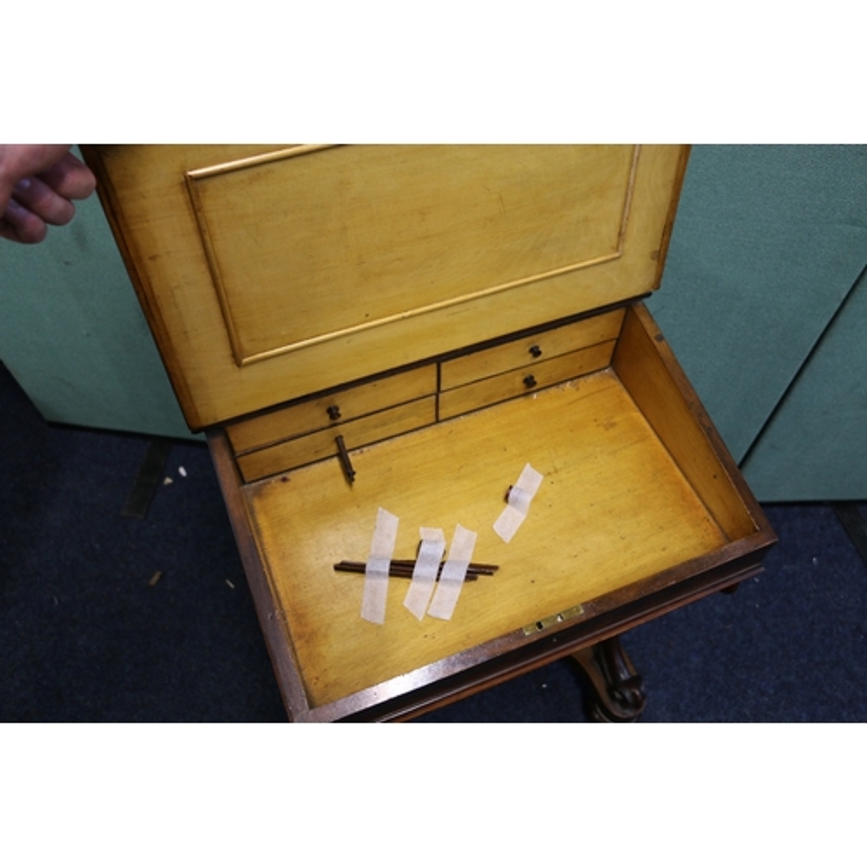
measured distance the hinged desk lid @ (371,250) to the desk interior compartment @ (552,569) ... 38.8 cm.
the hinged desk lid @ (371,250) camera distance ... 112.8 cm.
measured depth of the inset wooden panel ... 112.7 cm.
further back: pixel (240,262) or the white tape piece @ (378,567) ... The white tape piece @ (378,567).
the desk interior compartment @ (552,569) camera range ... 128.1 cm.
